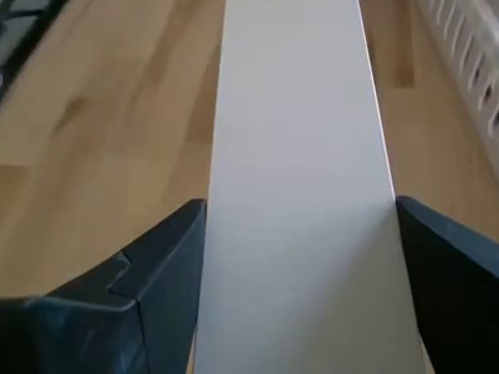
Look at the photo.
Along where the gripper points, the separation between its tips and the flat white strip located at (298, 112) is 0.015 m.
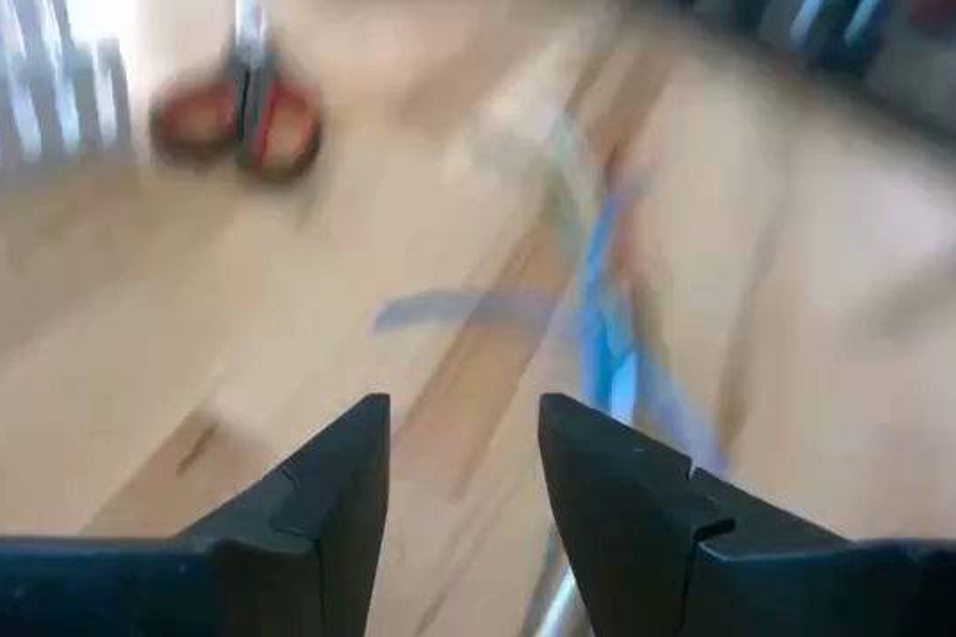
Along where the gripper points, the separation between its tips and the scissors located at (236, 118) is 0.171 m.
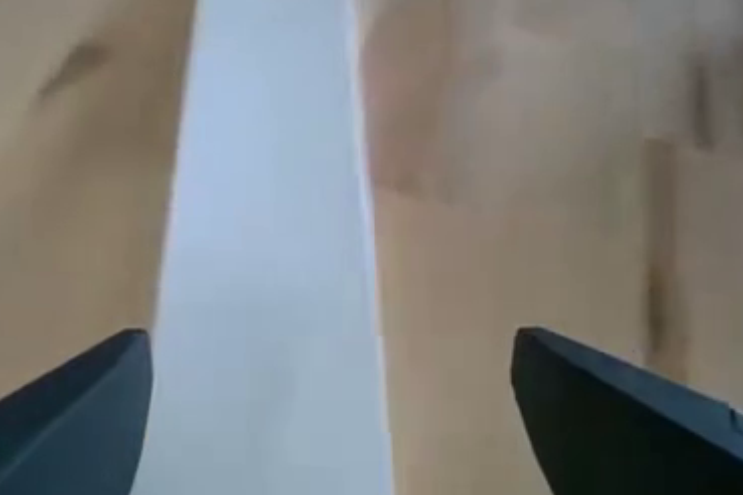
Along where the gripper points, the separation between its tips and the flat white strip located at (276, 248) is 0.053 m.
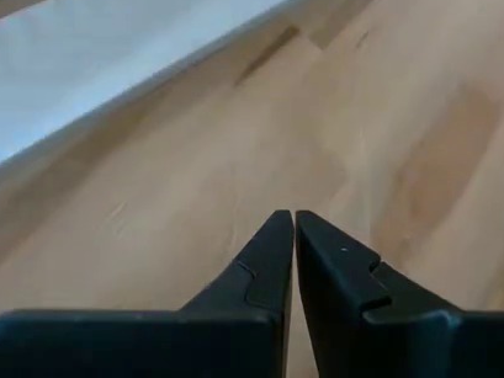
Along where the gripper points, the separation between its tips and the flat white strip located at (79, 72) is 0.063 m.
